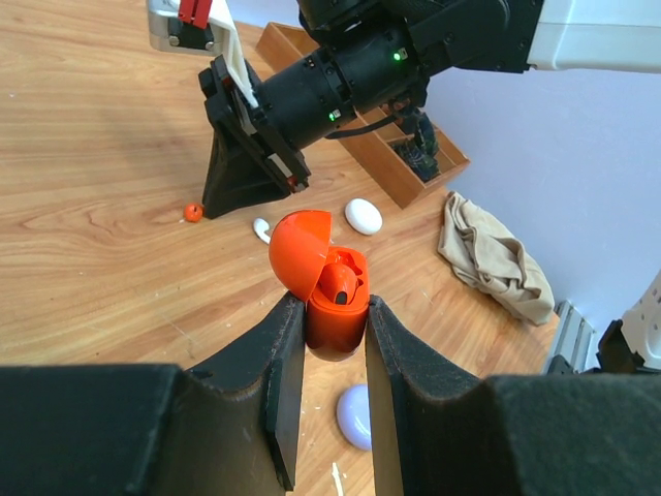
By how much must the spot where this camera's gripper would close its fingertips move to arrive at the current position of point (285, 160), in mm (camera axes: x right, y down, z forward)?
(-37, -86, 149)

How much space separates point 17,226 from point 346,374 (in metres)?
0.263

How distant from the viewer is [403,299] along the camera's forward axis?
46.0 centimetres

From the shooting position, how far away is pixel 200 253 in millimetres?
334

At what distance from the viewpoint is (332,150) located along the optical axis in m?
0.580

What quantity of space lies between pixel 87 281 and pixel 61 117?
163mm

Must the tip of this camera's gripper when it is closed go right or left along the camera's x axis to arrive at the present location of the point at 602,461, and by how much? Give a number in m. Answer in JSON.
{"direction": "right", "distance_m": 0.020}

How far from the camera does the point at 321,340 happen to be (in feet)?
0.438

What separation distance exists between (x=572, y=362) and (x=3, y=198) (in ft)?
2.334

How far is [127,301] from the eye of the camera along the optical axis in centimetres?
27.4

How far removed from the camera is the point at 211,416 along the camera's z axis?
0.046m

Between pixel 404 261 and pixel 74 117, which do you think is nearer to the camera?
pixel 74 117

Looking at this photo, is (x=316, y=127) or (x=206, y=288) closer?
(x=316, y=127)

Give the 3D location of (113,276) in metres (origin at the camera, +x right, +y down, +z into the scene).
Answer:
(-0.155, 0.017, 0.278)

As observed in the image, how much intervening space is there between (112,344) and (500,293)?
0.466 meters

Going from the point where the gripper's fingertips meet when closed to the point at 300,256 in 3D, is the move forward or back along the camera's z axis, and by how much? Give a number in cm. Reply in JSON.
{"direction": "back", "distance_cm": 2.4}

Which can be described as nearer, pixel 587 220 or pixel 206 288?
pixel 206 288

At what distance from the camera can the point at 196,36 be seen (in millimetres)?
229

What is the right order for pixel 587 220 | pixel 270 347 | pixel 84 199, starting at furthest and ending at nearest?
pixel 587 220 → pixel 84 199 → pixel 270 347

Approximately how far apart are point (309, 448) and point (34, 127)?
32.5cm

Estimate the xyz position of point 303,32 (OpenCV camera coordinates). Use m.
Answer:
(-0.057, -0.366, 0.670)

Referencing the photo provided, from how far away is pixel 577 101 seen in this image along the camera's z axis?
0.675m

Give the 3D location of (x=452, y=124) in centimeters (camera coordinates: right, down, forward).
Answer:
(23.0, -25.2, 79.9)

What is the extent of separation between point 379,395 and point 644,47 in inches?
11.09

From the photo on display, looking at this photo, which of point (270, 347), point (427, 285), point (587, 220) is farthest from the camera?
point (587, 220)

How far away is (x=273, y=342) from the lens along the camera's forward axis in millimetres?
95

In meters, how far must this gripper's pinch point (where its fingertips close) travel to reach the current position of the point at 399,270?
0.349
